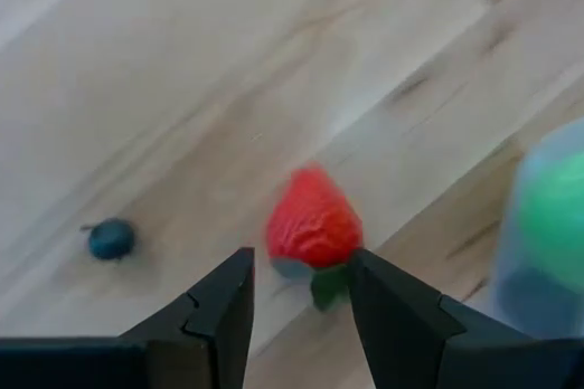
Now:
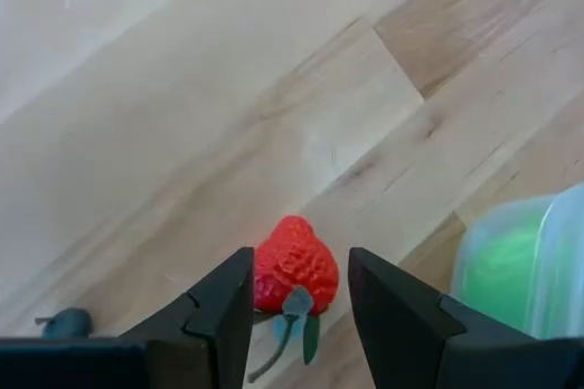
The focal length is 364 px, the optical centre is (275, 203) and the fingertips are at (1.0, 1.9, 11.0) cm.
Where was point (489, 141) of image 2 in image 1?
[563, 56]
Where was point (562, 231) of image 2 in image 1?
out of view
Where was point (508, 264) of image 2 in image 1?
[583, 178]
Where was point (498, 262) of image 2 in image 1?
[569, 178]
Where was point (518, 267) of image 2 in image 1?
out of view
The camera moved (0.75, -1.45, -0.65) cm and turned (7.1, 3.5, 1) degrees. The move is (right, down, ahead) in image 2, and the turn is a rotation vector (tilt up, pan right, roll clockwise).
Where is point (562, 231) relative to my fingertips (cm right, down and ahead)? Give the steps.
Match in image 1: out of view, so can't triangulate
Depth ≈ 9.1 cm
Right of the camera = (x − centre x) × depth / focal length = (562 − 275) × 9.1 / 364 = 7.2 cm
Down from the camera = (y − centre y) × depth / focal length = (231 − 203) × 9.1 / 364 = 0.7 cm
Offset = (right, down, depth) − fingertips = (7.2, 0.7, 9.1) − (1.0, 1.9, 11.0) = (6.2, -1.2, -1.9) cm
Between the fingers? no
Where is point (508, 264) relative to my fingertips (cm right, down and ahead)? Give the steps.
Match in image 1: (583, 178)
Lens distortion: small
With the camera's turn undone = (583, 178) rotated by (-7.1, -3.5, -1) degrees = (546, 218)
Disparity in y = 218 − 264 = -46 px
Pixels from centre = 218 − 203 = 15 px
Depth = (focal length × move down − pixels from centre × move ahead) / disparity = (364 × (-1.45) − 15 × (-0.65)) / (-46) = (-527.8 − (-9.75)) / (-46) = -518.05 / (-46) = 11.3 cm
Right of the camera = (x − centre x) × depth / focal length = (508 − 275) × 11.3 / 364 = 7.2 cm
Down from the camera = (y − centre y) × depth / focal length = (264 − 203) × 11.3 / 364 = 1.9 cm
Offset = (right, down, depth) − fingertips = (7.2, 1.9, 11.3) − (1.0, 1.9, 11.0) = (6.2, 0.0, 0.3) cm
Between the fingers? no
